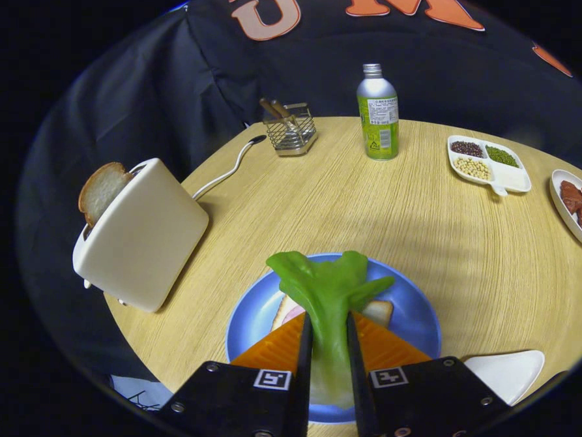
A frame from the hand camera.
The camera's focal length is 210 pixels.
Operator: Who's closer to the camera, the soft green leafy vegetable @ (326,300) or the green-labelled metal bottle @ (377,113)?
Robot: Pretty sure it's the soft green leafy vegetable.
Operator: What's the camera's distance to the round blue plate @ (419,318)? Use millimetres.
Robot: Around 142 millimetres.
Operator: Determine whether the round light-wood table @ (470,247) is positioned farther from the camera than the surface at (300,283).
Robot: yes
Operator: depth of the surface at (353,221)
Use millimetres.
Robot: That's 275 millimetres.
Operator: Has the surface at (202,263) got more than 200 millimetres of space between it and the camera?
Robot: yes
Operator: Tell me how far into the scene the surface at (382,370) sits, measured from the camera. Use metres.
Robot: 0.057 metres or so.
